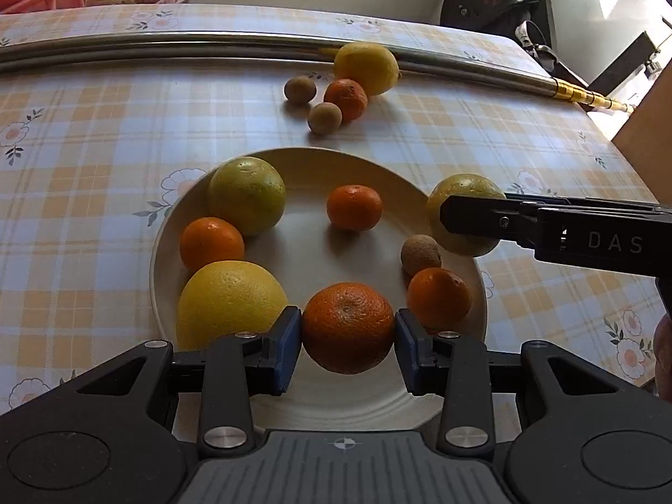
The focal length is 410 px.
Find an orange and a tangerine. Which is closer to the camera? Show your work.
Orange: pixel (348, 325), depth: about 12.9 cm
Tangerine: pixel (354, 208), depth: about 25.8 cm
Compare the depths: 12.9 < 25.8
Closer to the camera: orange
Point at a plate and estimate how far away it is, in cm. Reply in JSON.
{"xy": [312, 256], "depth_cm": 25.9}
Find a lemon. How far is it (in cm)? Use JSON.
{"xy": [230, 295], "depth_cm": 16.9}
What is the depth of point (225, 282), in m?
0.17
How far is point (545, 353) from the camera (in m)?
0.09
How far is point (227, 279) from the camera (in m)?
0.17
